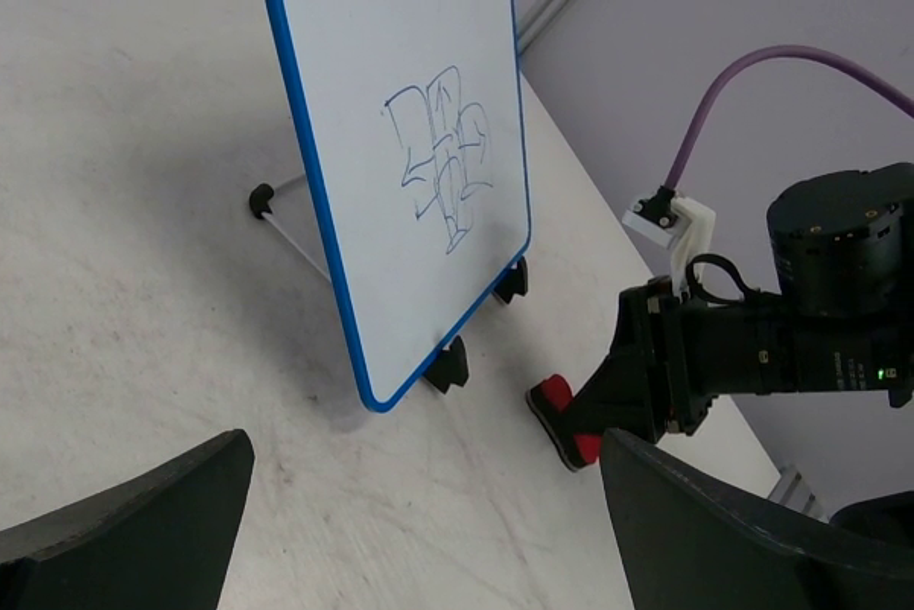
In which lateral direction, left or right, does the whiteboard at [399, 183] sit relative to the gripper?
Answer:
Easy: left.
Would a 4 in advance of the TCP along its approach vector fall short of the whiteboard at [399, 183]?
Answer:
yes
